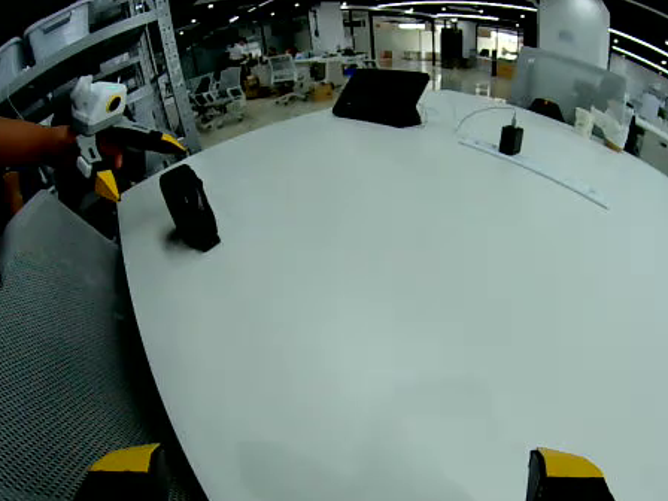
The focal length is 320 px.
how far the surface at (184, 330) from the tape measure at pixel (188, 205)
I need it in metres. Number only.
0.153
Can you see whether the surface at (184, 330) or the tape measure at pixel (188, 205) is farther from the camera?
tape measure at pixel (188, 205)
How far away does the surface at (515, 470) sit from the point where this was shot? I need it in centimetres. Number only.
13.0
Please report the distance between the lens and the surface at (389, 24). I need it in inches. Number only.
175.6
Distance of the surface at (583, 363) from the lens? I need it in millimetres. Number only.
177
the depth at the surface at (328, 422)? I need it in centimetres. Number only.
17.3
